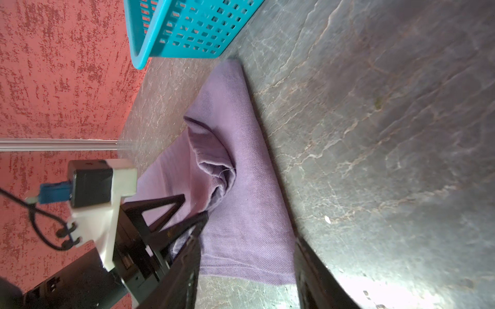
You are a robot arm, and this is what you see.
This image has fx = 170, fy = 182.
[request] To point the jaws dead-on at the teal perforated basket at (172,28), how much should they move horizontally and vertically in the gripper's own frame?
[reply] For the TCP to aim directly at the teal perforated basket at (172,28), the required in-plane correction is 74 millimeters to the left and 114 millimeters up.
[request] Is the cloth at (215,166) left or right of the robot hand?
[reply] To grasp the cloth at (215,166), the jaws have to slide left.
[request] Along the approach direction, how far is the teal perforated basket at (172,28) past the fingertips?
[reply] The forward distance from the fingertips along the tool axis to the teal perforated basket at (172,28) is 146 millimeters.
